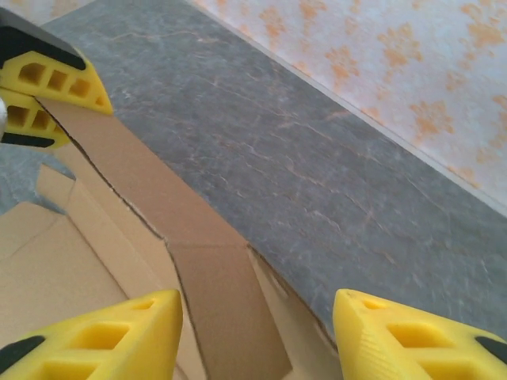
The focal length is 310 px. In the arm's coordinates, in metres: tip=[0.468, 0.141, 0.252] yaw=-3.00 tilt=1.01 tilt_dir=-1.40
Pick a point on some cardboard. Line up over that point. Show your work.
Cardboard: pixel (62, 252)
Spot straight below the gripper: (259, 314)
Error right in the image ≈ -0.232 m
Error up in the image ≈ 0.102 m
Image right, in the arm's axes = (cos(yaw), sin(yaw)) = (cos(-3.00), sin(-3.00)) = (-0.990, -0.141)
Image up, in the arm's axes = (-sin(yaw), cos(yaw)) = (0.141, -0.990)
Move = error right · image right + error up · image up = -0.232 · (-0.990, -0.141) + 0.102 · (0.141, -0.990) = (0.244, -0.068) m
New position = tip + move = (0.468, 0.141) + (0.244, -0.068) = (0.712, 0.073) m
Length of the move = √(0.244² + (-0.068)²) = 0.253 m
Lined up before moving (within 0.02 m)? 0.253 ≥ 0.02, so no
